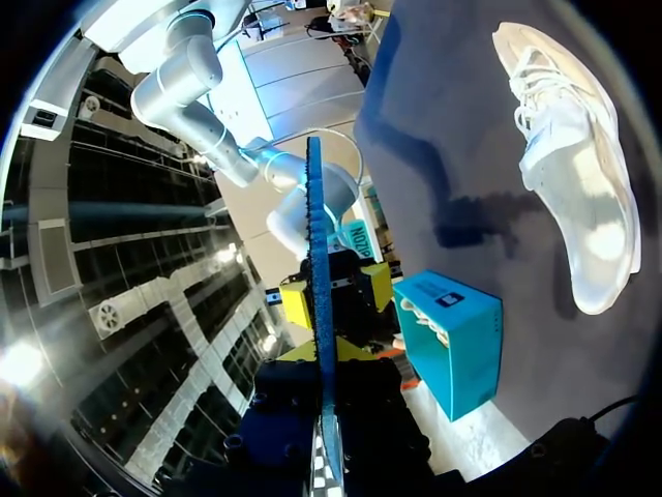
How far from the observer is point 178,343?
3892 mm

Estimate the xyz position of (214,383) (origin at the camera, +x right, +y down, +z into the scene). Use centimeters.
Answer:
(-299.5, 339.3, 440.9)

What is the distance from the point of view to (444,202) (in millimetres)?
449

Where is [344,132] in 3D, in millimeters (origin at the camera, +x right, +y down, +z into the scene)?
(156, -1204, 1926)

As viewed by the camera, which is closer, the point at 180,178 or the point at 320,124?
the point at 320,124

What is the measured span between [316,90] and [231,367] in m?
6.601

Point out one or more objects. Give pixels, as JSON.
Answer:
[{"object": "white shoe", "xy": [574, 167]}]

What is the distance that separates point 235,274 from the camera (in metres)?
6.904

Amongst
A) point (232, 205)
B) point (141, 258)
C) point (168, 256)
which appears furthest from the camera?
point (168, 256)

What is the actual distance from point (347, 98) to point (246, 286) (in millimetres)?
6775

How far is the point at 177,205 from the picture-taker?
183.26 inches

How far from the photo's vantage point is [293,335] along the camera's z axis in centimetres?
260.7

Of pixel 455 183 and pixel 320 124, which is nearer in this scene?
pixel 455 183

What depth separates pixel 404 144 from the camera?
1.692 feet

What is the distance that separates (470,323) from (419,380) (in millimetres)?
3484

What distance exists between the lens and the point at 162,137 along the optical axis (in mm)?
4218

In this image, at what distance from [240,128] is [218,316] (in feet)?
17.902

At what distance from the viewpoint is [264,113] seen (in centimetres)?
154.2
